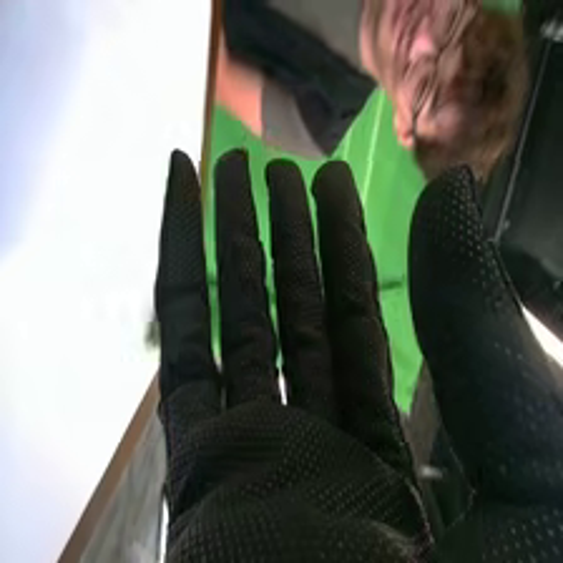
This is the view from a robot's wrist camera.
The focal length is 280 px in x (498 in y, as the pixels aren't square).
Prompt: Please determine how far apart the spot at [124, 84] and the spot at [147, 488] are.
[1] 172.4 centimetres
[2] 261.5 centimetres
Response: 2

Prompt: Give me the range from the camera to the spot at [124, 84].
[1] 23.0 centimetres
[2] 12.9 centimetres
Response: 1

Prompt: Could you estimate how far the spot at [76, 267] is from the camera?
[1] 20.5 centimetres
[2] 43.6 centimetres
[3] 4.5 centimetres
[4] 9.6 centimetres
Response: 1

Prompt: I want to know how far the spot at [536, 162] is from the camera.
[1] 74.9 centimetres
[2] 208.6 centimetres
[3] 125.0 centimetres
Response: 2

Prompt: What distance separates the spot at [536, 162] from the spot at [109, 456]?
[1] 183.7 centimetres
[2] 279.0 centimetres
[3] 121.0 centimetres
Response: 2

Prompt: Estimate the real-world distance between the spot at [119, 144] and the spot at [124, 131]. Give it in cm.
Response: 0.9 centimetres

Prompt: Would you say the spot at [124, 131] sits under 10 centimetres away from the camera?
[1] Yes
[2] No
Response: 2

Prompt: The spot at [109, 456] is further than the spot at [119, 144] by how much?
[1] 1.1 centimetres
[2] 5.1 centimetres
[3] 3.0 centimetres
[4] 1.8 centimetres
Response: 2

